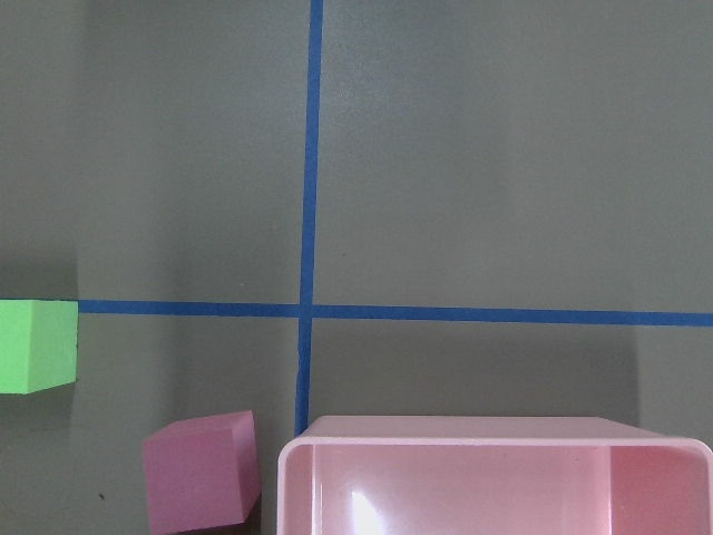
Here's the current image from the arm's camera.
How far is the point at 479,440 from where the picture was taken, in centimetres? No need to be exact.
30
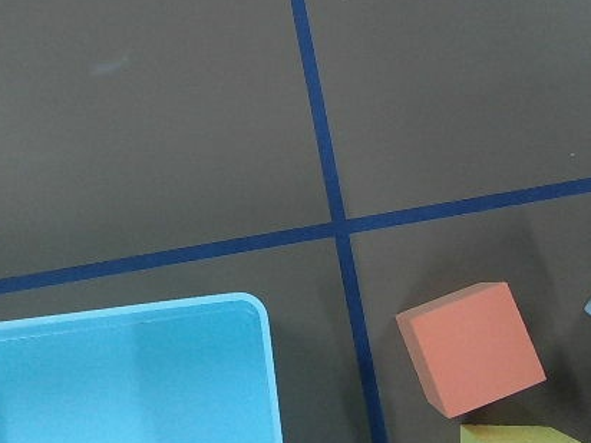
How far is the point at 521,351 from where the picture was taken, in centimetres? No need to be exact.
40
